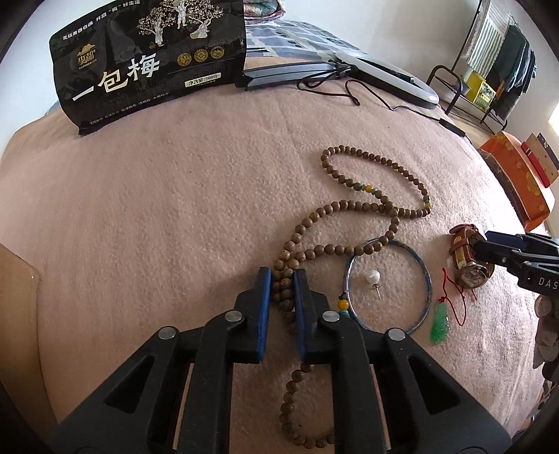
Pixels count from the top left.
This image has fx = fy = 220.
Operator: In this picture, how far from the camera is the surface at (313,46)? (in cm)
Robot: 46.5
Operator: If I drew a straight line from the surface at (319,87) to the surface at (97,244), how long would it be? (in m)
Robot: 0.309
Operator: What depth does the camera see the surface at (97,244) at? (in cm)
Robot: 10.9
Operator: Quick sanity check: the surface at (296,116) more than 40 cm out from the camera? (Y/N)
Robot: N
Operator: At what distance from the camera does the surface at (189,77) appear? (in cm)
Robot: 19.7
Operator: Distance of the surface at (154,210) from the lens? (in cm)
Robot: 12.9
